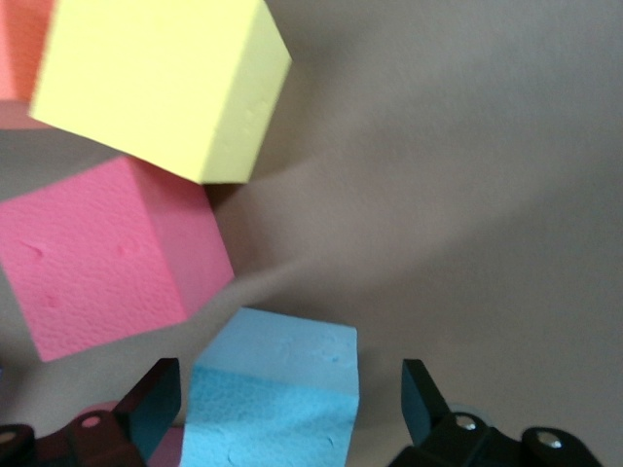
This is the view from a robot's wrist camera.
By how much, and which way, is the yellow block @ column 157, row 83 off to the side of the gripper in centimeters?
3.8 left
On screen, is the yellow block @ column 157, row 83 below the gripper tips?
no
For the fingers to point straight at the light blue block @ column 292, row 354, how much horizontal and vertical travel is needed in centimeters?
0.2 right, 1.8 up
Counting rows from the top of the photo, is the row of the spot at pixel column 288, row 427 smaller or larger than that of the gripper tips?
larger
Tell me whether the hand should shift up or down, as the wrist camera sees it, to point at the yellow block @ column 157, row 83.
up
